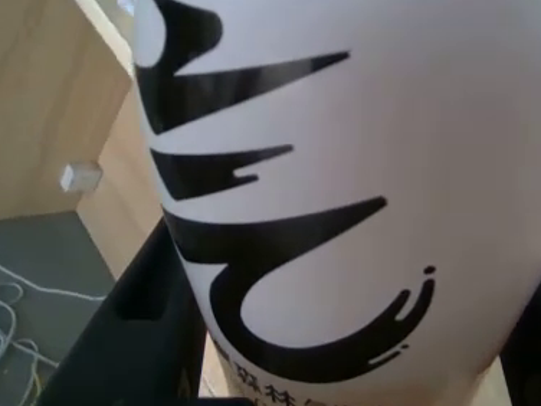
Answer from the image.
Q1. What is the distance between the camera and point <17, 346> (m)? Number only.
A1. 1.106

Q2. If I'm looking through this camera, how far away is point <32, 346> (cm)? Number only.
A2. 112.0

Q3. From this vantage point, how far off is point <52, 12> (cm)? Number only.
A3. 98.8

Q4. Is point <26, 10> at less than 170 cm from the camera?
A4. Yes.

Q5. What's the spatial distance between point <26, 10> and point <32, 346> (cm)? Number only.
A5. 72.7

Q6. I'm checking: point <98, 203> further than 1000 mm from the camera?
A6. Yes.

